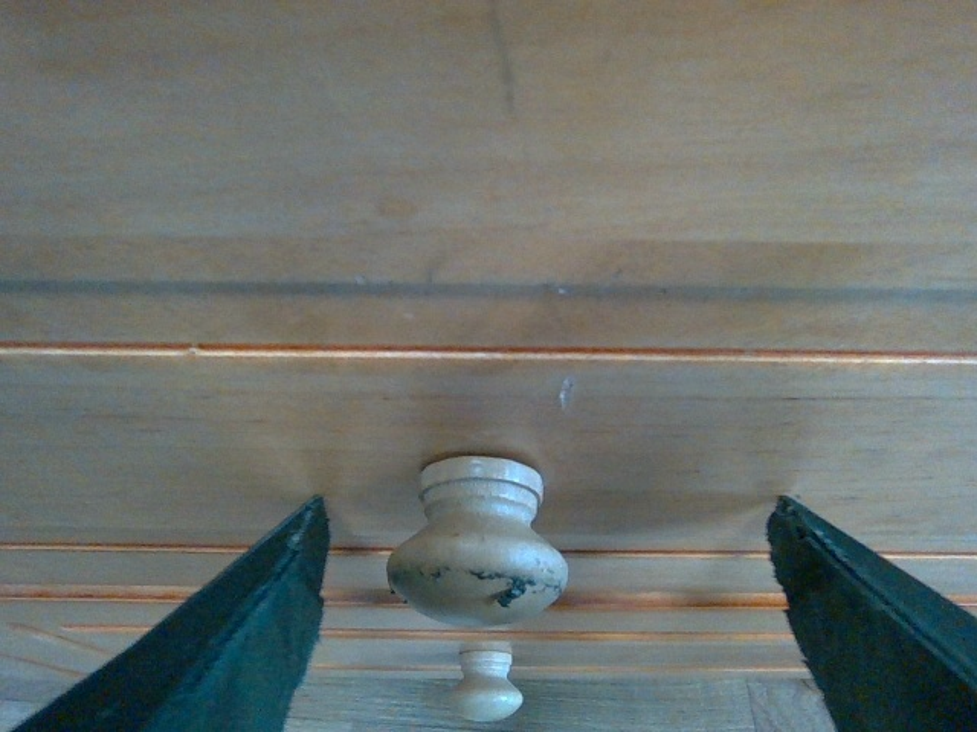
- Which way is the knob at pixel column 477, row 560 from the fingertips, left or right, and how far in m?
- My estimate is 0.009 m to the left.
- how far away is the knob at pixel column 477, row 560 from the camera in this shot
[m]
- That's 0.073 m.
